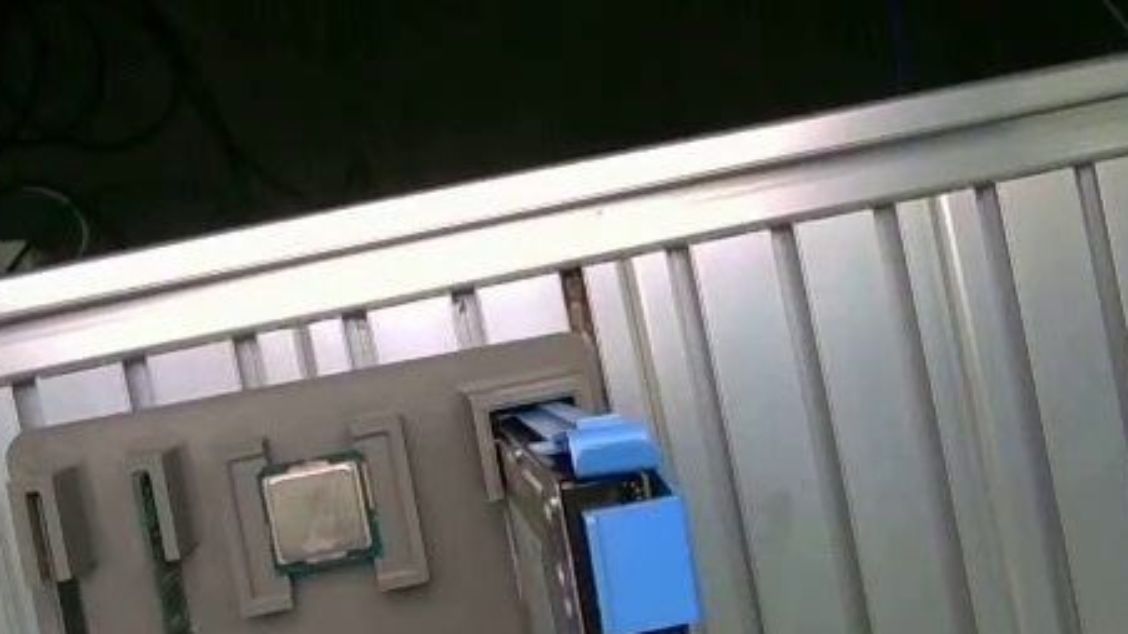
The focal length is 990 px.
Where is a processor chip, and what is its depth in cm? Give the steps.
Pixel: (318, 500)
Endpoints: (310, 460), (329, 565)
Span in the image = √((329 - 310)² + (565 - 460)²) = 107 px
Real span ≈ 3.7 cm
Depth = focal length · real span / span in the image = 990 · 3.7 / 107 = 34.2 cm
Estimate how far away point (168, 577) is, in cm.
32.7
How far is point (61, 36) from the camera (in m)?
1.16
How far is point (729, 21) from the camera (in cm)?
119.7
